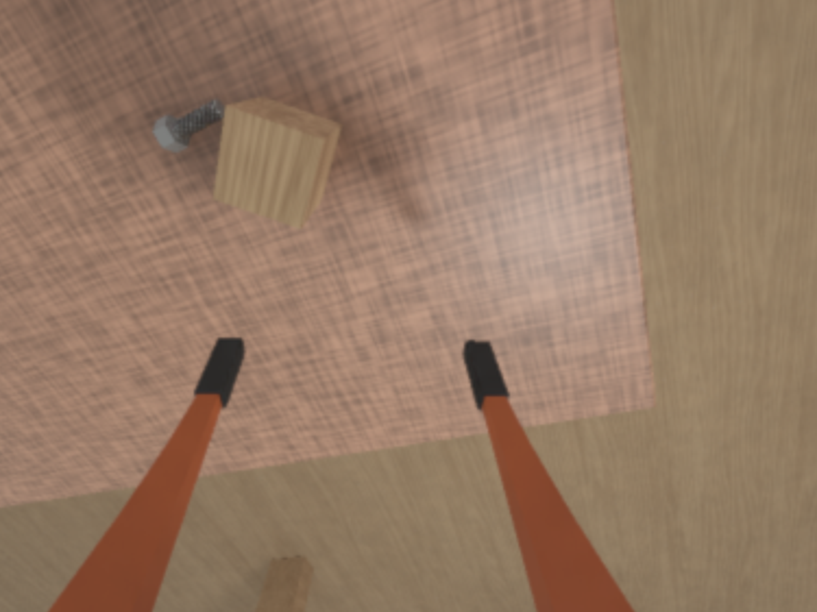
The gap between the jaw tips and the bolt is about 115 mm.
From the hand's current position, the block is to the left.
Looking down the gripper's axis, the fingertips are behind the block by 42 mm.
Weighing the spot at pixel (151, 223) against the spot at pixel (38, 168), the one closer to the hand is the spot at pixel (151, 223).
